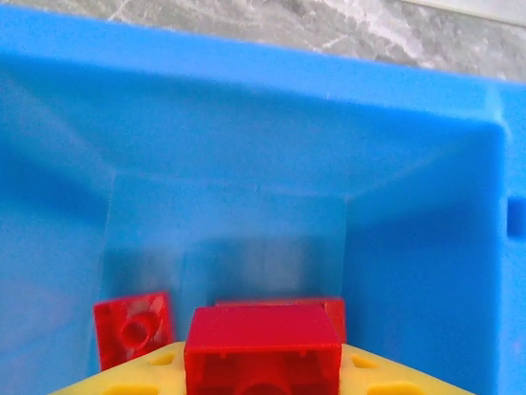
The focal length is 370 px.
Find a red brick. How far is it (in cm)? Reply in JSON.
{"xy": [263, 341], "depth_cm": 8.7}
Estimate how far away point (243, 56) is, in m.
0.091
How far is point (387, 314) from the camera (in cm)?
14.8
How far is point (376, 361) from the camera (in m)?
0.078
